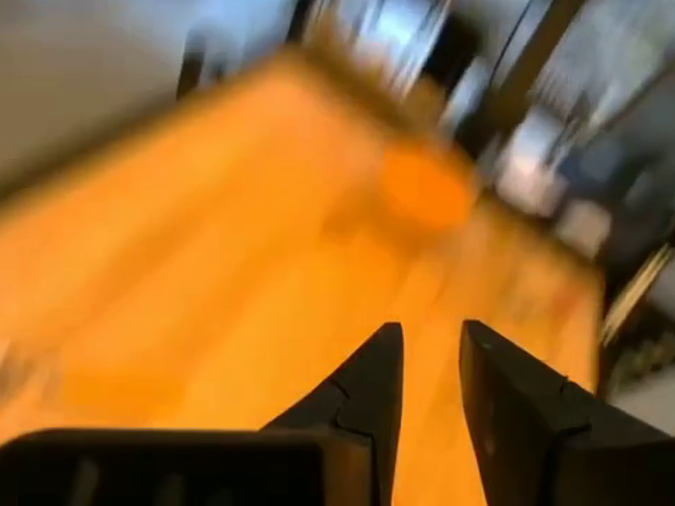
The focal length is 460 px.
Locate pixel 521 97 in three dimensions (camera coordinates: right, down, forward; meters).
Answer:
(0.300, -0.255, 0.719)

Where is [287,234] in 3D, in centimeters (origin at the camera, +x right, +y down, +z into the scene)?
(-5.9, -2.3, 56.5)

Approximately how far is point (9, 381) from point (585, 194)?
887mm

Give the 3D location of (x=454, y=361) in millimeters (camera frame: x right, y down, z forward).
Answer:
(148, 137, 559)

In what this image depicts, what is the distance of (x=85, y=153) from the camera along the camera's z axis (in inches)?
20.32

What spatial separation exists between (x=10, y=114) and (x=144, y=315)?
140.0 cm

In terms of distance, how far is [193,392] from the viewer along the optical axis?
1.402 feet

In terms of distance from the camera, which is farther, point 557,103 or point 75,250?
point 557,103

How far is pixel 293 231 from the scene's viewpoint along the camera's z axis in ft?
1.872

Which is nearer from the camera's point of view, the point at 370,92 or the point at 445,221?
the point at 445,221

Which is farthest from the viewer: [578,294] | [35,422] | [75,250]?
[578,294]

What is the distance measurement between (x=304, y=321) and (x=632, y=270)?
0.642m

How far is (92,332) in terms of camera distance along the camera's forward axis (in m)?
0.423

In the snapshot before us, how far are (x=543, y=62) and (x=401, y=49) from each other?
10.46 inches

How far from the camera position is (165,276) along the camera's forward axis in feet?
1.565

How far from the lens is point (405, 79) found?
0.818m

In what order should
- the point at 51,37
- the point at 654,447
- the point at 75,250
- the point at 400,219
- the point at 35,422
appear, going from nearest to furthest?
the point at 654,447 < the point at 35,422 < the point at 75,250 < the point at 400,219 < the point at 51,37

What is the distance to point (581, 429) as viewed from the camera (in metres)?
0.053

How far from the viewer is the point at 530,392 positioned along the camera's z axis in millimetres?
64

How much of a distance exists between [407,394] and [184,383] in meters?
0.235

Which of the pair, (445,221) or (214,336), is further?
(445,221)

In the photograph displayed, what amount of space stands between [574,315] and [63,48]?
6.153 ft

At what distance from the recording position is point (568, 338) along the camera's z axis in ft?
2.188
